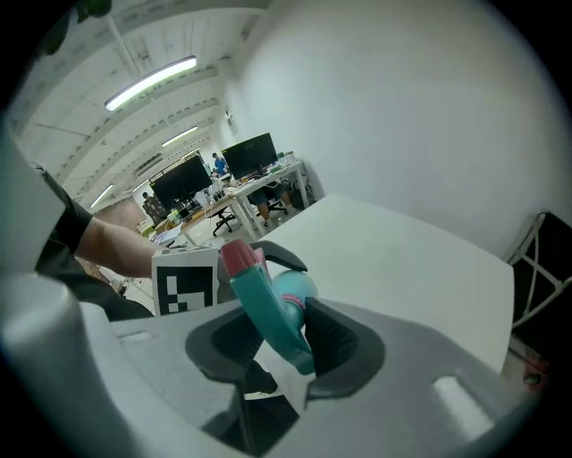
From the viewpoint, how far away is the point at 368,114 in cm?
73.2

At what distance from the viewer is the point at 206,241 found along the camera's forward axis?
2214 millimetres

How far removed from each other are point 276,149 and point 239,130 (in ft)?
3.029

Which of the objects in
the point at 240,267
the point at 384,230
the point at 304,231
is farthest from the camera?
the point at 304,231

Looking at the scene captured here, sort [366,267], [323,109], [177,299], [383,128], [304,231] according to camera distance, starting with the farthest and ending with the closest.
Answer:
[323,109]
[383,128]
[304,231]
[366,267]
[177,299]

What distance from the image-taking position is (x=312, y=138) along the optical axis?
4.273 ft

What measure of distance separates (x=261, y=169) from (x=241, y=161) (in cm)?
24.2

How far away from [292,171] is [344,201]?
44.27 inches

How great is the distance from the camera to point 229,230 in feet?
7.396

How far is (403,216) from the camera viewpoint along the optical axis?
1.327 ft

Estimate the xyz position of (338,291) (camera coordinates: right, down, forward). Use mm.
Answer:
(117, 148, 295)

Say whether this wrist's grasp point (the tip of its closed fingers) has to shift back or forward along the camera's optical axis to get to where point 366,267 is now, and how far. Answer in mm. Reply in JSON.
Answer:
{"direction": "forward", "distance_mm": 211}

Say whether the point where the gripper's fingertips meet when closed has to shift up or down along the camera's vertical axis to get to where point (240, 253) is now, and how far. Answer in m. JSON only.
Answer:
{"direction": "up", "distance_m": 0.041}

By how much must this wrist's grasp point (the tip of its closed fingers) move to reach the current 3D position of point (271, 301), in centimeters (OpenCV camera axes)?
(-0.2, -1.7, -4.4)

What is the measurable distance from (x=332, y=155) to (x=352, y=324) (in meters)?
1.499

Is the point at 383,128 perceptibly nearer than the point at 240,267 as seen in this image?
No

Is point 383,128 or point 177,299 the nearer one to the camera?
point 177,299

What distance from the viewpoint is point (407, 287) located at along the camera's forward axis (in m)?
0.237

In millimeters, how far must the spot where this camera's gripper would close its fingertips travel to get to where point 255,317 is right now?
46

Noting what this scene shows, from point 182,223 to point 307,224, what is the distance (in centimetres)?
133.6

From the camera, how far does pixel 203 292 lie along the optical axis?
0.369 feet

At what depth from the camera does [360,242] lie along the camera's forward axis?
387 millimetres

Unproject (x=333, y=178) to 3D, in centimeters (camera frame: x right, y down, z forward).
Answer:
(50.6, -57.7, 143.6)

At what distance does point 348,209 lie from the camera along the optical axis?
529 millimetres

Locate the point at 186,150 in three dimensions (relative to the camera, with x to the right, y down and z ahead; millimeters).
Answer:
(-3623, -2769, 3671)

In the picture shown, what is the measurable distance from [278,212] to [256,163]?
0.886 meters

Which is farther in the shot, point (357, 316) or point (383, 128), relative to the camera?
point (383, 128)
